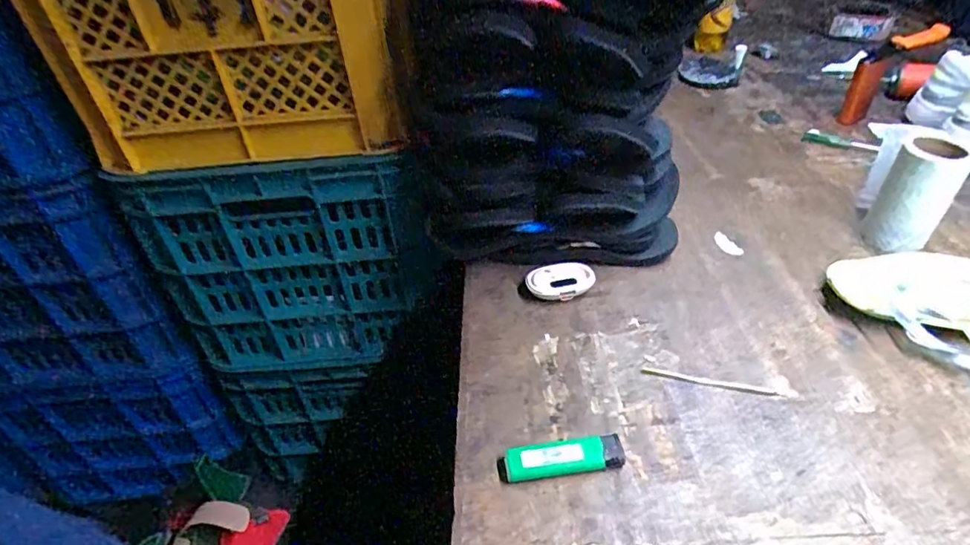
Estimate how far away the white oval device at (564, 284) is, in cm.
50.8
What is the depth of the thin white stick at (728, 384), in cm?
41.9
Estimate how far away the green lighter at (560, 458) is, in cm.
36.6
